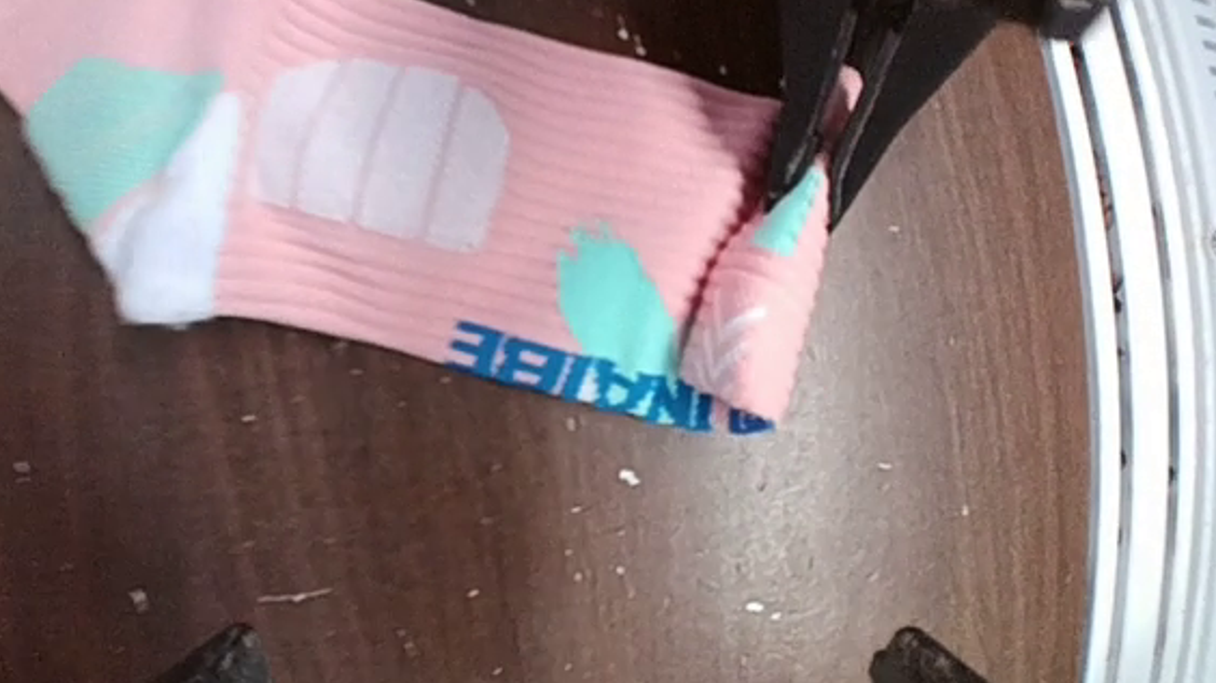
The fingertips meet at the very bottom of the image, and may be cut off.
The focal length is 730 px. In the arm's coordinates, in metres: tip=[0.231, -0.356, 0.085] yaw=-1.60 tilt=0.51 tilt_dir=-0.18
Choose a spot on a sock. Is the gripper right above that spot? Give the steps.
Sock: at (277, 141)
Going straight down, the gripper lands at: (545, 546)
Gap right in the image ≈ -0.065 m
Gap up in the image ≈ 0.095 m
Image right, in the arm's axes = (cos(yaw), sin(yaw)) = (cos(-1.60), sin(-1.60)) = (-0.029, -1.000)
Image up, in the arm's axes = (-sin(yaw), cos(yaw)) = (1.000, -0.029)
Move = gap right × image right + gap up × image up = -0.065 × (-0.029, -1.000) + 0.095 × (1.000, -0.029) = (0.097, 0.062) m
Target = tip + move = (0.231, -0.356) + (0.097, 0.062) = (0.328, -0.294) m
Length of the move = √(0.097² + 0.062²) = 0.115 m
Lined up (within 0.02 m)? 0.115 ≥ 0.02, so no
